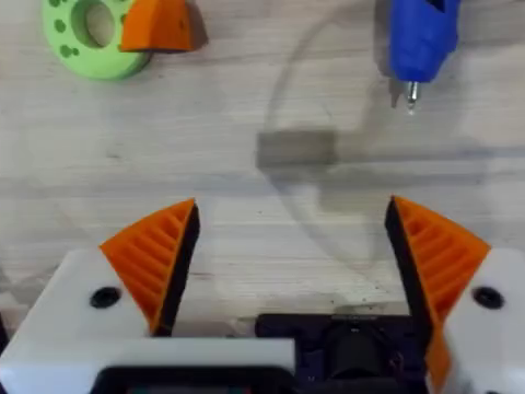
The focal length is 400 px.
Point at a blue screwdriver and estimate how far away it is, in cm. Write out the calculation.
Location: (420, 39)
Edge pixels: (387, 54), (447, 56)
Span in pixels = sqrt((447 - 387)**2 + (56 - 54)**2) = 60 px
True span ~ 4.1 cm
Distance = focal length * true span / span in pixels = 400 * 4.1 / 60 = 27.3 cm
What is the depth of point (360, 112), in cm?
33.6
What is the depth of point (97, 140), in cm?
37.2
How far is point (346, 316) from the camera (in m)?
0.394
